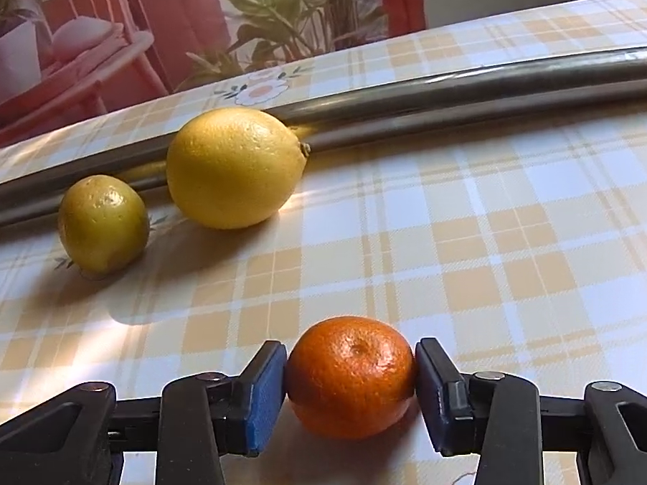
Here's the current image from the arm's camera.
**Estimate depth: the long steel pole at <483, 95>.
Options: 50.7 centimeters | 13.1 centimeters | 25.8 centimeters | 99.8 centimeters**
25.8 centimeters

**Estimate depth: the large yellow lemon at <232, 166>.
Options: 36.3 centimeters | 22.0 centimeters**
22.0 centimeters

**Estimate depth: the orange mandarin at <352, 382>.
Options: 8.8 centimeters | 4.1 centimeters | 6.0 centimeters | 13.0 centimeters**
13.0 centimeters

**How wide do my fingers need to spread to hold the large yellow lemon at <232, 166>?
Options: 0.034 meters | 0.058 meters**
0.058 meters

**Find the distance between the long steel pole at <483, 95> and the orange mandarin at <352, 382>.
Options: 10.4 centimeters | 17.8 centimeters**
17.8 centimeters

